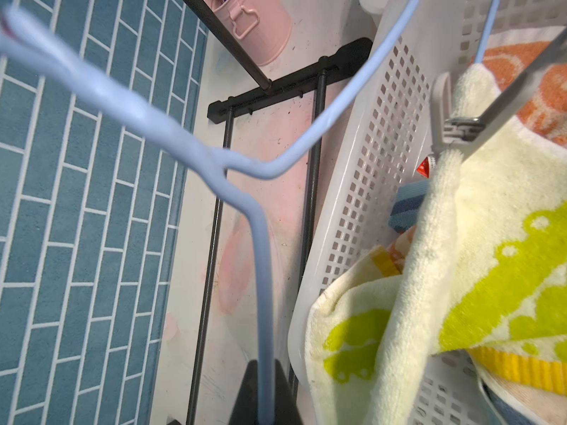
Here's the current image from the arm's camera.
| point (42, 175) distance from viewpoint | 0.337 metres |
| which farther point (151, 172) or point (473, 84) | point (151, 172) |
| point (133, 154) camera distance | 0.450 metres |
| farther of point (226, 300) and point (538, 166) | point (226, 300) |
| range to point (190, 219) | 0.487 metres |
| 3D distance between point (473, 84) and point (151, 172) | 0.507 metres |
